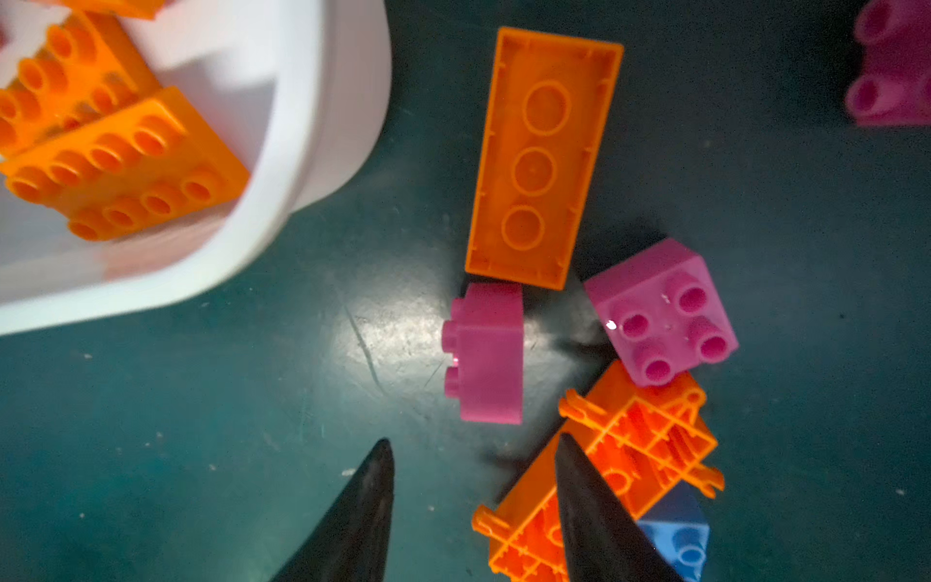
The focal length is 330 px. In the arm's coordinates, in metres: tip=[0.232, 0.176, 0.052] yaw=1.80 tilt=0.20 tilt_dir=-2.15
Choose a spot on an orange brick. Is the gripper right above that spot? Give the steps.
Orange brick: pixel (85, 75)
Spot straight below the gripper: (468, 426)
Offset right in the image ≈ -0.122 m
Offset up in the image ≈ 0.098 m
Image right, in the arm's axes = (cos(yaw), sin(yaw)) = (cos(1.80), sin(1.80)) = (-0.227, 0.974)
Image up, in the arm's axes = (-sin(yaw), cos(yaw)) = (-0.974, -0.227)
Move = offset right * image right + offset up * image up = -0.122 * (-0.227, 0.974) + 0.098 * (-0.974, -0.227) = (-0.068, -0.141) m
Goal = tip + move = (0.232, 0.176) + (-0.068, -0.141) = (0.164, 0.035) m
Length of the move = sqrt((-0.068)^2 + (-0.141)^2) = 0.157 m
Lined up (within 0.02 m)? 0.157 >= 0.02, so no
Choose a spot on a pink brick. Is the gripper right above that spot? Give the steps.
Pink brick: pixel (654, 298)
Spot straight below the gripper: (468, 426)
Offset right in the image ≈ 0.054 m
Offset up in the image ≈ 0.039 m
Image right, in the arm's axes = (cos(yaw), sin(yaw)) = (cos(1.80), sin(1.80)) = (-0.227, 0.974)
Image up, in the arm's axes = (-sin(yaw), cos(yaw)) = (-0.974, -0.227)
Move = offset right * image right + offset up * image up = 0.054 * (-0.227, 0.974) + 0.039 * (-0.974, -0.227) = (-0.050, 0.044) m
Goal = tip + move = (0.232, 0.176) + (-0.050, 0.044) = (0.182, 0.220) m
Length of the move = sqrt((-0.050)^2 + 0.044^2) = 0.067 m
Lined up (within 0.02 m)? 0.067 >= 0.02, so no
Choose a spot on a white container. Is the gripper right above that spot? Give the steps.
White container: pixel (292, 51)
Spot straight below the gripper: (468, 426)
Offset right in the image ≈ -0.021 m
Offset up in the image ≈ 0.090 m
Image right, in the arm's axes = (cos(yaw), sin(yaw)) = (cos(1.80), sin(1.80)) = (-0.227, 0.974)
Image up, in the arm's axes = (-sin(yaw), cos(yaw)) = (-0.974, -0.227)
Move = offset right * image right + offset up * image up = -0.021 * (-0.227, 0.974) + 0.090 * (-0.974, -0.227) = (-0.083, -0.041) m
Goal = tip + move = (0.232, 0.176) + (-0.083, -0.041) = (0.149, 0.135) m
Length of the move = sqrt((-0.083)^2 + (-0.041)^2) = 0.093 m
Lined up (within 0.02 m)? 0.093 >= 0.02, so no
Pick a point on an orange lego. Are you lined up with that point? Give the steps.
Orange lego: pixel (554, 75)
Spot straight below the gripper: (468, 426)
Offset right in the image ≈ 0.020 m
Offset up in the image ≈ 0.096 m
Image right, in the arm's axes = (cos(yaw), sin(yaw)) = (cos(1.80), sin(1.80)) = (-0.227, 0.974)
Image up, in the arm's axes = (-sin(yaw), cos(yaw)) = (-0.974, -0.227)
Move = offset right * image right + offset up * image up = 0.020 * (-0.227, 0.974) + 0.096 * (-0.974, -0.227) = (-0.098, -0.002) m
Goal = tip + move = (0.232, 0.176) + (-0.098, -0.002) = (0.134, 0.174) m
Length of the move = sqrt((-0.098)^2 + (-0.002)^2) = 0.098 m
Lined up (within 0.02 m)? 0.098 >= 0.02, so no
